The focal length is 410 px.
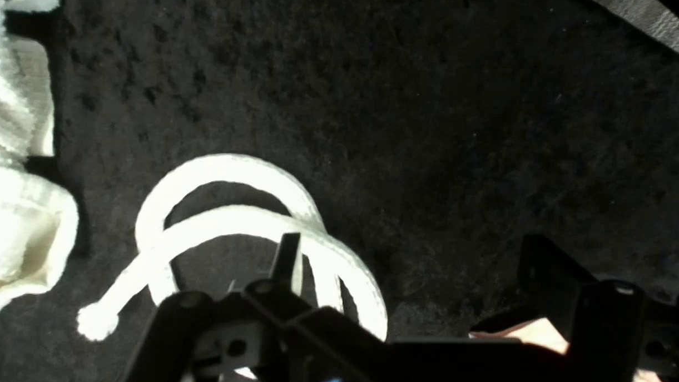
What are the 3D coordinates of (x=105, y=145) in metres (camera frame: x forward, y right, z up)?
(0.212, -0.122, 0.023)

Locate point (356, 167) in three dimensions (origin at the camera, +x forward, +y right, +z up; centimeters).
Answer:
(20.6, 0.8, 1.2)

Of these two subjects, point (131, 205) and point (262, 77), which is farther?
point (131, 205)

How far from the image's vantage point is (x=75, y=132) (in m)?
0.209

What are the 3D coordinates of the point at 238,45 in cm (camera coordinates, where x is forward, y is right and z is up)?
(19.2, -4.8, 6.9)

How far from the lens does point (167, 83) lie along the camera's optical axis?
0.655ft

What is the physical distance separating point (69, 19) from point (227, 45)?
77 millimetres

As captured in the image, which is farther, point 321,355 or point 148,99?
point 148,99

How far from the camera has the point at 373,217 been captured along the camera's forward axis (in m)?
0.213

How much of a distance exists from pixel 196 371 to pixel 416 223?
144 millimetres

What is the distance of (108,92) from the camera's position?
0.665 ft

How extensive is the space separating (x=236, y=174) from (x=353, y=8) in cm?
9.7

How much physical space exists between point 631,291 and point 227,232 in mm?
166

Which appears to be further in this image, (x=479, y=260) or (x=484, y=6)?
(x=479, y=260)

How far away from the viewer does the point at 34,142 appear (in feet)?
0.677

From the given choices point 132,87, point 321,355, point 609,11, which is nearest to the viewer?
point 321,355

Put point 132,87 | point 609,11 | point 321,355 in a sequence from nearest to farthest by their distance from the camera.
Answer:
1. point 321,355
2. point 609,11
3. point 132,87

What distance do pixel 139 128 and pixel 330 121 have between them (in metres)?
0.098

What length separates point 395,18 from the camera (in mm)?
185

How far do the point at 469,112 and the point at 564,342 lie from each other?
129 millimetres

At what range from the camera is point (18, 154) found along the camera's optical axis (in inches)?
7.62

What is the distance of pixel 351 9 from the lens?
18.5 cm

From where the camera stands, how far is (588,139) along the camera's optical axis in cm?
19.4
